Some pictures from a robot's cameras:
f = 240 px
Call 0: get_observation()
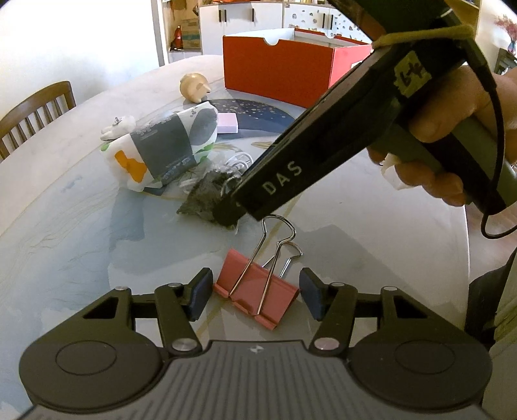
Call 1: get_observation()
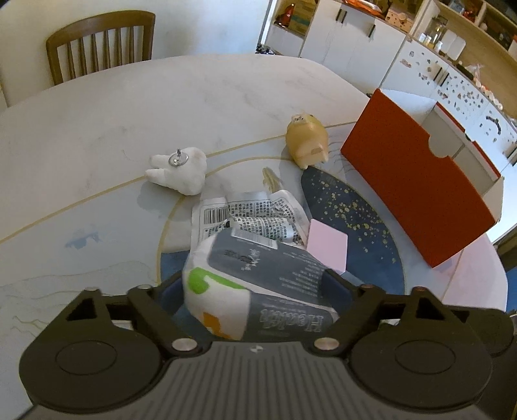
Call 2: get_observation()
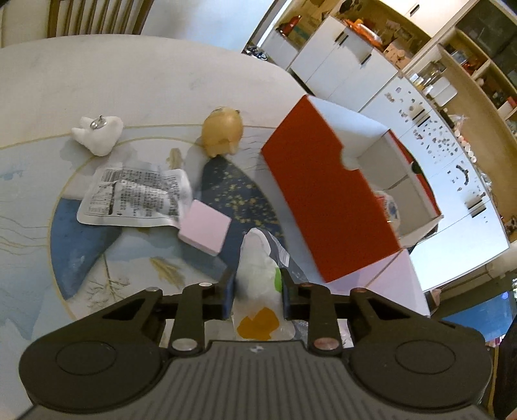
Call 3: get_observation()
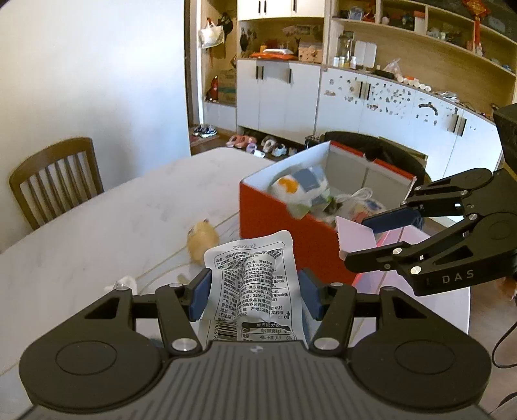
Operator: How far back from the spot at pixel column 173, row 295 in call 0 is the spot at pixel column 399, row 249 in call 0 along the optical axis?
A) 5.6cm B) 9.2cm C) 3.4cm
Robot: B
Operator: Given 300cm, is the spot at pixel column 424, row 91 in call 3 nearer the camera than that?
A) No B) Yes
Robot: B
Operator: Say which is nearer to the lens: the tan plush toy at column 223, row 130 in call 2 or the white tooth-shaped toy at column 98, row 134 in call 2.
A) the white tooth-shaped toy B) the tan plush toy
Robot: A
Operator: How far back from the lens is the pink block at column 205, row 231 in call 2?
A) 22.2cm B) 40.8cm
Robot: A
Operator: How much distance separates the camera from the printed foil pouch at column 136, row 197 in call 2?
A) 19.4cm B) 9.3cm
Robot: A
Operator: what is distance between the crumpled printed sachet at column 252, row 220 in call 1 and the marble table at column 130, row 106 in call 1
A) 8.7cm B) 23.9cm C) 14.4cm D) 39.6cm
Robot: B
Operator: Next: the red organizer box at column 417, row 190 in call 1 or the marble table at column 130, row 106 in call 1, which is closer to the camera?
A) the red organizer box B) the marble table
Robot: A
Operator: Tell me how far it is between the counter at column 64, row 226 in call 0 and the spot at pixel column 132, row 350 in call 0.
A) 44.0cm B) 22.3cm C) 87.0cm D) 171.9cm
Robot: B
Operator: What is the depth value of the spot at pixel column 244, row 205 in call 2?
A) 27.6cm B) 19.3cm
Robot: A
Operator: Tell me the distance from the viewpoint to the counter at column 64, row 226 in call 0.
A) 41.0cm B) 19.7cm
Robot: B
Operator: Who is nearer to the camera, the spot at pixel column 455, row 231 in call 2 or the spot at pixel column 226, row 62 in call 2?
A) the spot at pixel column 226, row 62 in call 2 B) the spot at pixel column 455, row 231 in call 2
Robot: A
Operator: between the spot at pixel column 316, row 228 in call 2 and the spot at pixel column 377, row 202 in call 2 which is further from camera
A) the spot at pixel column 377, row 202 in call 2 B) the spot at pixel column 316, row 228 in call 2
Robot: B
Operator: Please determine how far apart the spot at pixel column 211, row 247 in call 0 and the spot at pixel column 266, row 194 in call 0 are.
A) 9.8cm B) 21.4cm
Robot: A
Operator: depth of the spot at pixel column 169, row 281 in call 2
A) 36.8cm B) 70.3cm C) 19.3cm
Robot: C
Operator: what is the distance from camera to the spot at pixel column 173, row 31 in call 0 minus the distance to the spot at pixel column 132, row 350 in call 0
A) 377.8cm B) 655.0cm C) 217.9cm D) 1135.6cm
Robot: C
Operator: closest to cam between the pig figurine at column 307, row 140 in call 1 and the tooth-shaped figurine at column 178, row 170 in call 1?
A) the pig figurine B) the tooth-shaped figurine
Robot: B
